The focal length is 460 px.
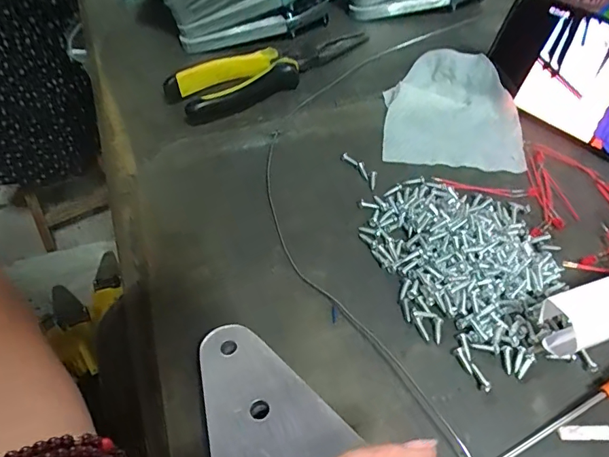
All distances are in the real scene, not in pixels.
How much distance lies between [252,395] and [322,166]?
0.560ft

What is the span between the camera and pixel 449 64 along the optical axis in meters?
0.39

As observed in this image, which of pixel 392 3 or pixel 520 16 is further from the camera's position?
pixel 392 3

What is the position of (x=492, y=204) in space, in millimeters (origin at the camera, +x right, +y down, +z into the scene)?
(123, -16, 298)

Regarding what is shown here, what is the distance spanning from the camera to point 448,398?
0.23m

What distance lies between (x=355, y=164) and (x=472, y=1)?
11.21 inches

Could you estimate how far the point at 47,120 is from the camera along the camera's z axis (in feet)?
2.73

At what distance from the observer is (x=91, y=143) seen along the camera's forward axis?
0.93 meters

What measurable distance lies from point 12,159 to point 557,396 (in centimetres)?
93.9

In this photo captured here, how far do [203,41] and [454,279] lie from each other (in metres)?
0.30

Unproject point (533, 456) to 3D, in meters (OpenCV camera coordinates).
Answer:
(0.103, 0.103, 0.206)

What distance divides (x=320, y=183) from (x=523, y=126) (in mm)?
161

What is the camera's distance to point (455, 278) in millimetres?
258

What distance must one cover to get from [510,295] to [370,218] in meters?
0.09

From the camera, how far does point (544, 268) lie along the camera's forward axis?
0.853 ft

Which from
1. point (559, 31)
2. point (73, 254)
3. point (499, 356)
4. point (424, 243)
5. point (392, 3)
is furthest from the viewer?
point (73, 254)

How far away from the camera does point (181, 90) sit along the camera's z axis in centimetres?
35.2

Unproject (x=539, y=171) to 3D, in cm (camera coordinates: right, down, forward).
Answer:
(16.5, -4.0, 32.0)

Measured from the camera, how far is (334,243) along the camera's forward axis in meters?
0.28

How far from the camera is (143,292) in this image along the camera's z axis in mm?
263

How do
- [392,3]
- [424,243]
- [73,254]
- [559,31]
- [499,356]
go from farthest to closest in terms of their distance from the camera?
1. [73,254]
2. [392,3]
3. [559,31]
4. [424,243]
5. [499,356]

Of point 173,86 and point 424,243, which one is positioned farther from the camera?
point 173,86

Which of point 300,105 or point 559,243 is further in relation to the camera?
point 300,105
